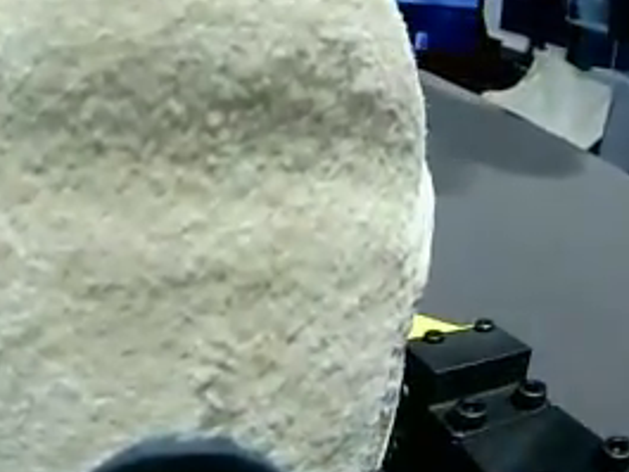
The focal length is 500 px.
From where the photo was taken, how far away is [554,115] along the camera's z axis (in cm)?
190.5

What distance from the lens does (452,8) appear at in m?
2.760

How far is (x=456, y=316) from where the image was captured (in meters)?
0.187

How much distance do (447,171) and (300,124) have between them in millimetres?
273

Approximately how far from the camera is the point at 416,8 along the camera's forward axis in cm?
264.9

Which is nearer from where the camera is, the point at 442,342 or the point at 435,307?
the point at 442,342

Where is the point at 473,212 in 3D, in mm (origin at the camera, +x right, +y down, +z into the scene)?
(87, -9, 264)

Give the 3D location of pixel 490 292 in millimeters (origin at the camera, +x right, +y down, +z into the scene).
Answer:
(74, 26, 202)

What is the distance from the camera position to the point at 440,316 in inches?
7.31

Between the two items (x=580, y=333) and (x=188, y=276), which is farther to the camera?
(x=580, y=333)

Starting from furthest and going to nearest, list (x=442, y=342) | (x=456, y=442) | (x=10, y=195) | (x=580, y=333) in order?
(x=580, y=333), (x=442, y=342), (x=456, y=442), (x=10, y=195)

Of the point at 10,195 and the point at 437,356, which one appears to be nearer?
the point at 10,195

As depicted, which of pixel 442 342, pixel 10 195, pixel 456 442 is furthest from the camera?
pixel 442 342

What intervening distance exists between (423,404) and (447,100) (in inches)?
17.16

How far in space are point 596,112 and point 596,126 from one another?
0.054 m

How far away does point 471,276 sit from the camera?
0.694 feet

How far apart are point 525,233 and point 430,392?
0.633 feet

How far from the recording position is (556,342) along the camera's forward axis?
0.176m

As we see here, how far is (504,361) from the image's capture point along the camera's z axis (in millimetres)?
86

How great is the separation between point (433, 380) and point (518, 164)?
0.961 feet

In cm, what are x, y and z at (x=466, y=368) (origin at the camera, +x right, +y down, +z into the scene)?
(2.7, 2.4, 8.3)

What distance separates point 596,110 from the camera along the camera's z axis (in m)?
1.718

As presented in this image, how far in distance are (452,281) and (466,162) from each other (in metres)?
0.144
